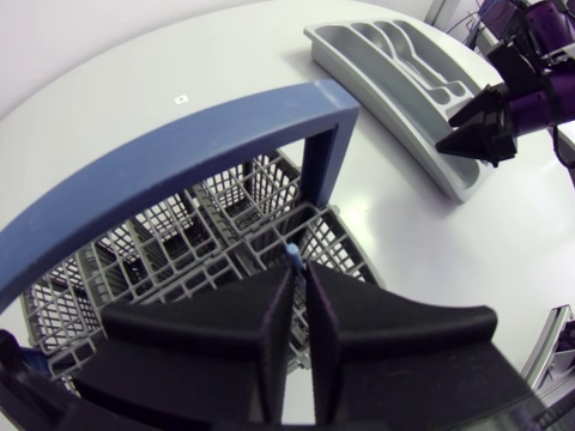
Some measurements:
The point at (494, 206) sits 33.1 cm from the camera.
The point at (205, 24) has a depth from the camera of 43.6 cm.
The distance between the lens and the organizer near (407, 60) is 43.7 cm.
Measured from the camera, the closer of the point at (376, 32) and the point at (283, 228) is the point at (283, 228).
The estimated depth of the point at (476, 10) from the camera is 80.1 cm.
